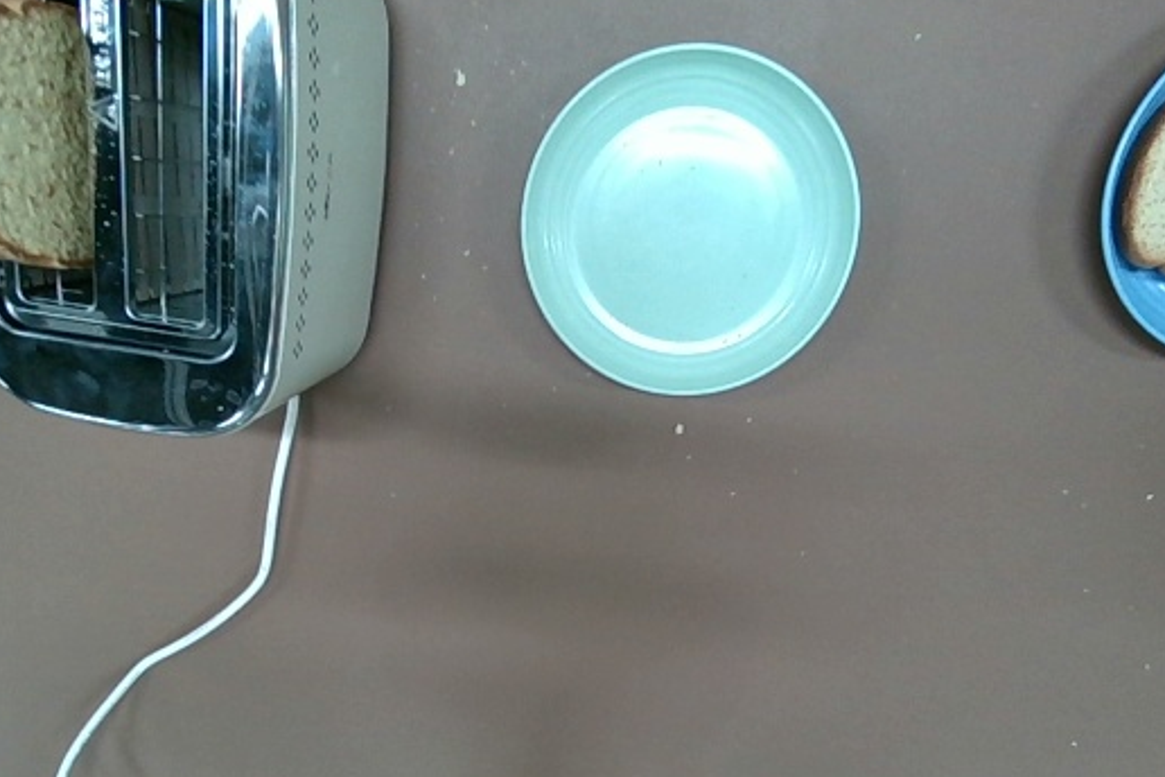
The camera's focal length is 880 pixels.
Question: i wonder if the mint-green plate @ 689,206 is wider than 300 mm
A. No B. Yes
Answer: A

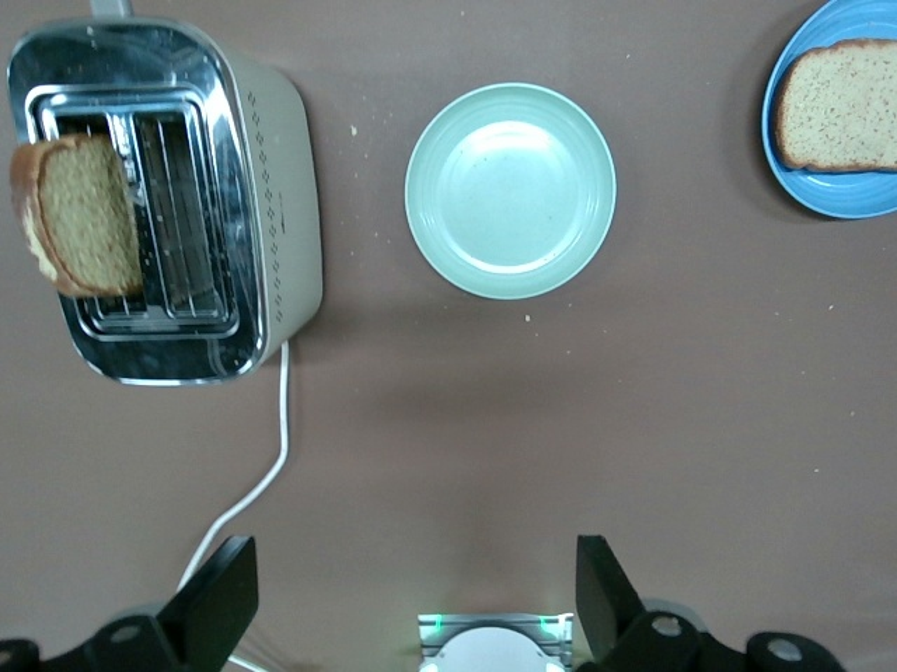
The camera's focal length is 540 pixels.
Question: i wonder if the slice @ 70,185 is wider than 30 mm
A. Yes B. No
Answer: A

